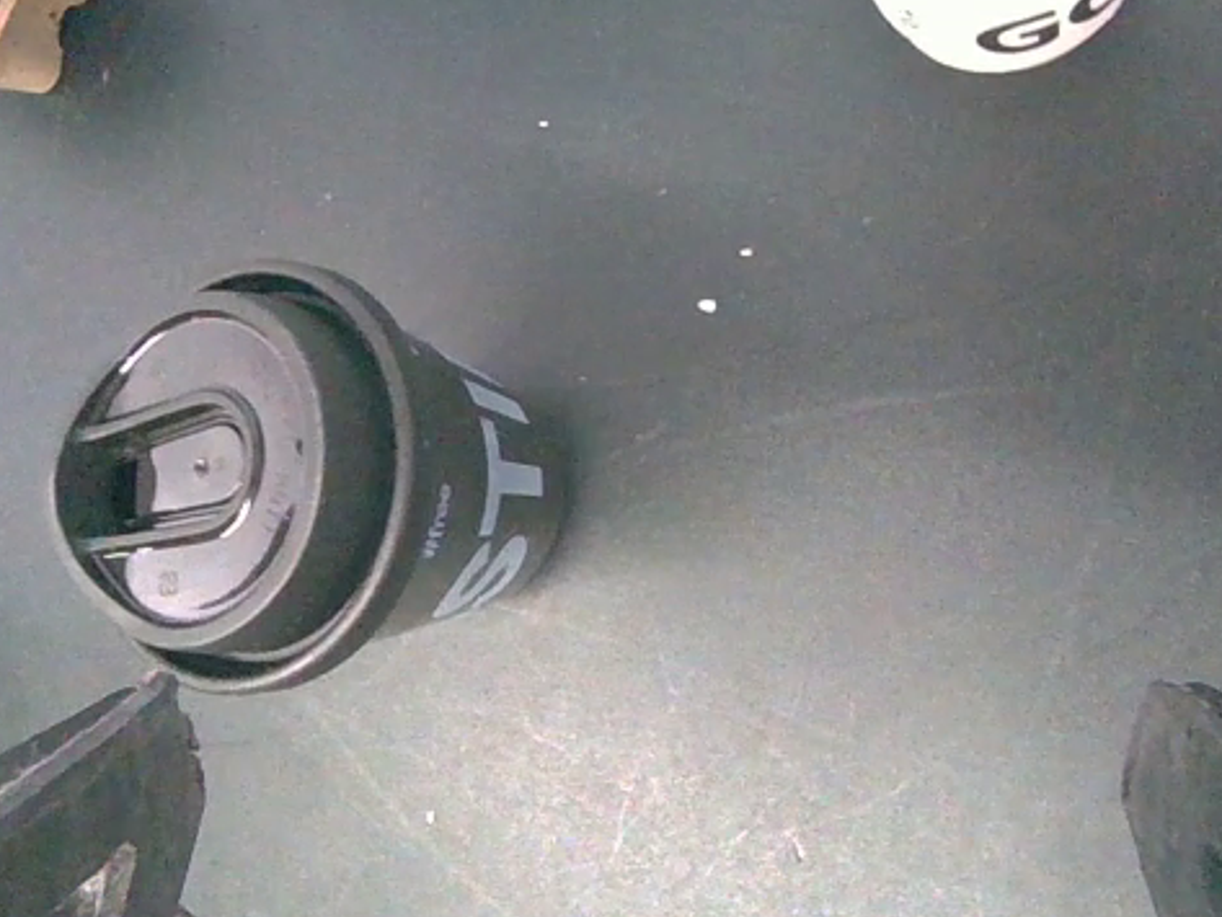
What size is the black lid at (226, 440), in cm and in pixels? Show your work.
Real size ~ 6.9 cm
Edge pixels: (208, 653), (239, 295)
Size in the image = sqrt((239 - 208)**2 + (653 - 295)**2) = 359 px
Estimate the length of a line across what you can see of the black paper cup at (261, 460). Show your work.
Real size ~ 8.5 cm
Edge pixels: (135, 347), (436, 618)
Size in the image = sqrt((436 - 135)**2 + (618 - 347)**2) = 405 px
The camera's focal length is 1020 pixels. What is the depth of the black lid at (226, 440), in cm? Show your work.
Distance = focal length * real size / size in the image = 1020 * 6.9 / 359 = 19.6 cm
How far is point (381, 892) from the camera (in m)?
0.287
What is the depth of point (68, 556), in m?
0.201
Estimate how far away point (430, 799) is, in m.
0.286
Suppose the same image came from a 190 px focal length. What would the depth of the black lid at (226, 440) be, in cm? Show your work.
Distance = focal length * real size / size in the image = 190 * 6.9 / 359 = 3.7 cm
